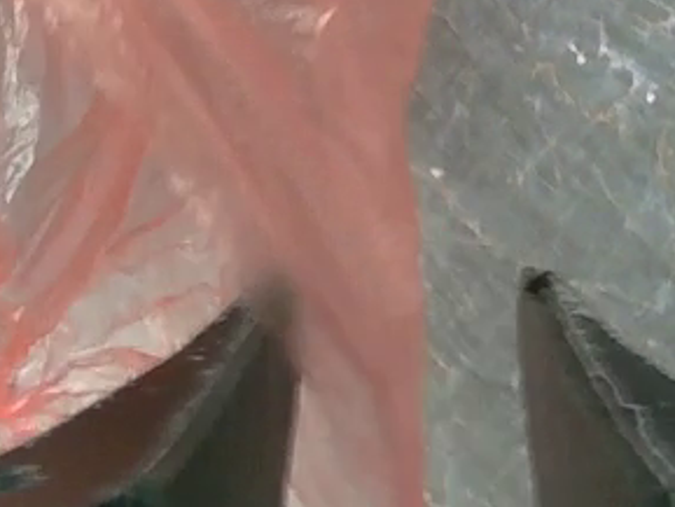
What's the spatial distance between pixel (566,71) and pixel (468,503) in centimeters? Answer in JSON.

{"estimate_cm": 16.9}

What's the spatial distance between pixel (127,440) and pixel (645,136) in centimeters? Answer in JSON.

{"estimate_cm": 33.2}

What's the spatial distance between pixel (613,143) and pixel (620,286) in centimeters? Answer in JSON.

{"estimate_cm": 5.6}

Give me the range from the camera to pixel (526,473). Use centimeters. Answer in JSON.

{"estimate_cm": 36.2}

